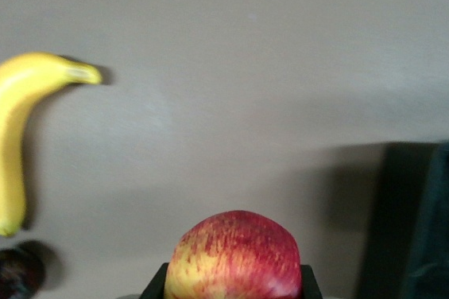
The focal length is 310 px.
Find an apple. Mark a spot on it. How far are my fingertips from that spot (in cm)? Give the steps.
Where the fingertips would meet: pixel (235, 288), depth ≈ 16.4 cm
Apple: pixel (234, 281), depth ≈ 11.5 cm
Forward = object depth − fingertip depth = 11.5 − 16.4 = -4.9 cm
Right of the fingertips ≈ 0.2 cm
Down from the fingertips ≈ -2.1 cm
Straight-line distance = √(forward² + right² + down²) = √((-4.9)² + 0.2² + (-2.1)²) = 5.3 cm
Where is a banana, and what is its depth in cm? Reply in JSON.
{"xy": [31, 76], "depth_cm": 26.4}
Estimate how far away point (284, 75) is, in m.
0.297
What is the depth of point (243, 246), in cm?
12.4
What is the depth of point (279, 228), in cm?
14.6
